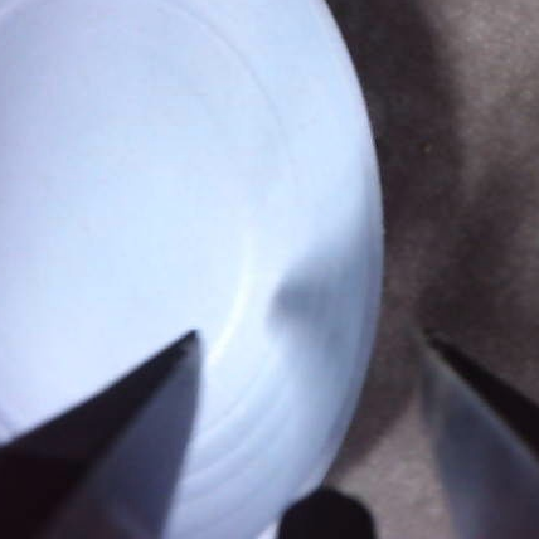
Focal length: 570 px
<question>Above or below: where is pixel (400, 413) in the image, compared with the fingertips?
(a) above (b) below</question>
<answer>b</answer>
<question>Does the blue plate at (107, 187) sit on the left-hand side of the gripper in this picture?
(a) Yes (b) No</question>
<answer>a</answer>
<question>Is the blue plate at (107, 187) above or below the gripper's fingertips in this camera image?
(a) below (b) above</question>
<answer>b</answer>
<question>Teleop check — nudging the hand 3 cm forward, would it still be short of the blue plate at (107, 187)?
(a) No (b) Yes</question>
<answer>b</answer>
